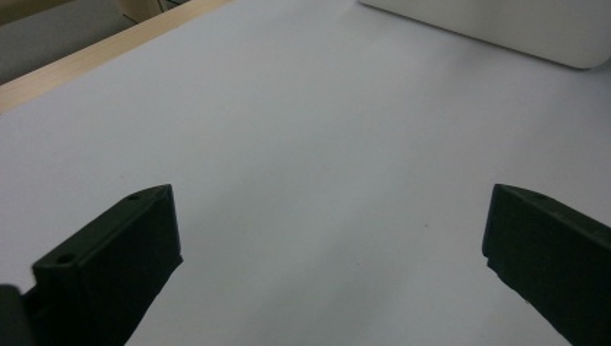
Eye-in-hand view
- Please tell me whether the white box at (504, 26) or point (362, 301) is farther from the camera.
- The white box at (504, 26).
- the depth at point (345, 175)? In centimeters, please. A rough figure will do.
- 23 centimeters.
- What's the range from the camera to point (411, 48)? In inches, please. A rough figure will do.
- 13 inches.
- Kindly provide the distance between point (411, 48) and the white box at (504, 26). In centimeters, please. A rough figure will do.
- 9 centimeters.
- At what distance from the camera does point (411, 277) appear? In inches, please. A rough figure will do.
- 7 inches.
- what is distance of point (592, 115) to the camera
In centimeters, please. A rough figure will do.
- 26 centimeters.
